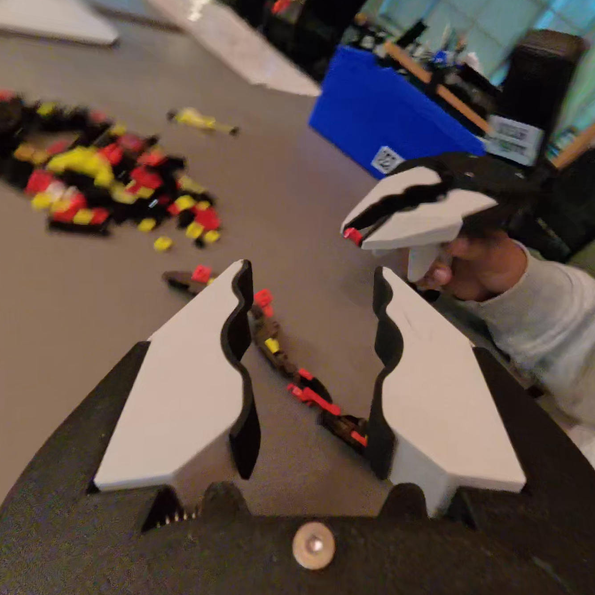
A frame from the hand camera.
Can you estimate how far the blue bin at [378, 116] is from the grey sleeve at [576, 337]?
About 13.9in.
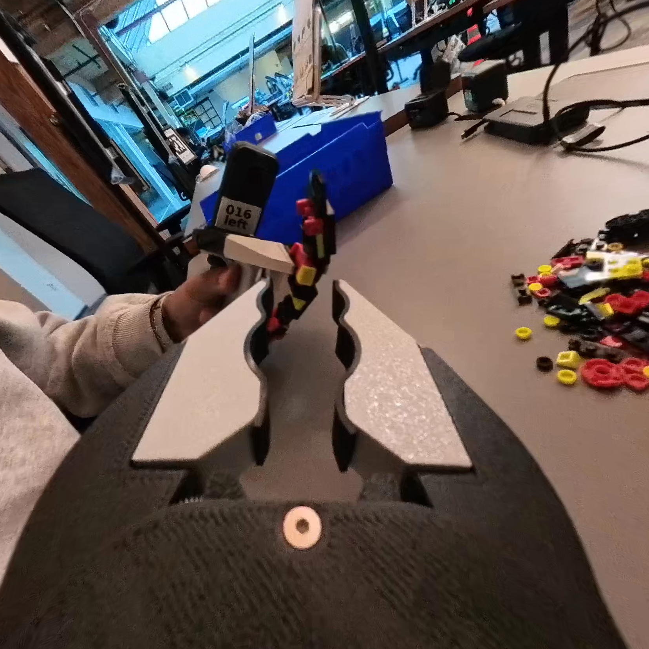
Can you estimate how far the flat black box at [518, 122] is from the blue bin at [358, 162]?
About 7.7in.
